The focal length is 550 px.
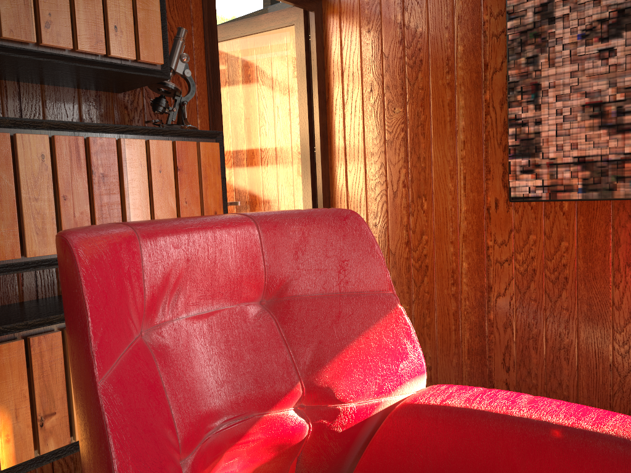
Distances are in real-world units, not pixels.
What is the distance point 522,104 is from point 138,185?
1424mm

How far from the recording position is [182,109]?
185cm

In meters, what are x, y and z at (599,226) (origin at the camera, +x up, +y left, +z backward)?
(0.04, -1.04, -1.99)

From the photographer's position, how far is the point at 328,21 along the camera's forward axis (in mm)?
2695

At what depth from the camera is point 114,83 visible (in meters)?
1.73

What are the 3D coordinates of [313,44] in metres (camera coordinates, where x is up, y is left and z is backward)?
(0.95, 0.01, -2.69)

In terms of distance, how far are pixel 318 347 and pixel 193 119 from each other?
1441mm

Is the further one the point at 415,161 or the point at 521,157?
the point at 415,161

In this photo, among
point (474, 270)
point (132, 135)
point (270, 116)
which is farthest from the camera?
point (270, 116)

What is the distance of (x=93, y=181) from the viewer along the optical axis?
1505 mm

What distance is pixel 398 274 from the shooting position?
101 inches

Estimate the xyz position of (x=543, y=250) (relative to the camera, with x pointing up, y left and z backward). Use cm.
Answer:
(-5, -89, -213)

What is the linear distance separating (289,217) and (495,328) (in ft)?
5.21

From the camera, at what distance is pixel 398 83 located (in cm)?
247

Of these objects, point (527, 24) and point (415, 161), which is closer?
point (527, 24)

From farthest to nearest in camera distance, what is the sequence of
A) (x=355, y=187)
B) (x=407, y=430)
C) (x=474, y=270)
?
1. (x=355, y=187)
2. (x=474, y=270)
3. (x=407, y=430)

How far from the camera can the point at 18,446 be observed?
1.37 meters

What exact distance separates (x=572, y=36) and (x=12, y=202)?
186cm

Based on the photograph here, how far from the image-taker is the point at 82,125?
150cm

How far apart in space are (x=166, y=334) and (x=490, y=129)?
1781 mm

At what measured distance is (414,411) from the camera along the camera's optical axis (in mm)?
888

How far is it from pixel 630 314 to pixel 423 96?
3.92ft

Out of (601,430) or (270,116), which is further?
(270,116)
